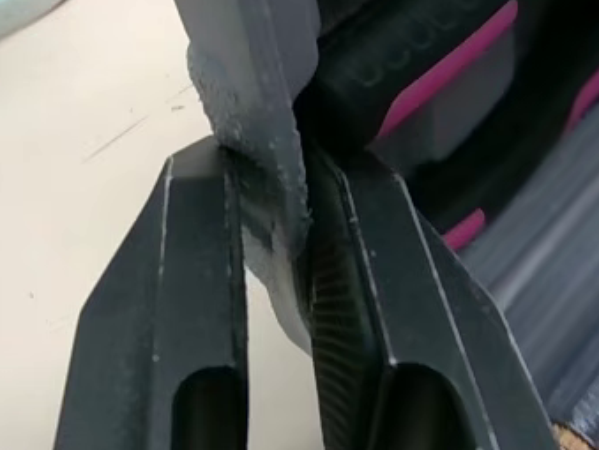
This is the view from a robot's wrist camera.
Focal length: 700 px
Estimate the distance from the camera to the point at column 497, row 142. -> around 11.8 cm
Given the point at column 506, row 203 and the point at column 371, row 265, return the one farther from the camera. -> the point at column 506, row 203
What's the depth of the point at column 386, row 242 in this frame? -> around 6.9 cm
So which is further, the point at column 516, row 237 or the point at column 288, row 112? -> the point at column 516, row 237
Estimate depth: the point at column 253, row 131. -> around 7.8 cm
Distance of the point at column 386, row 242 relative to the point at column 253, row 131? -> around 2.1 cm
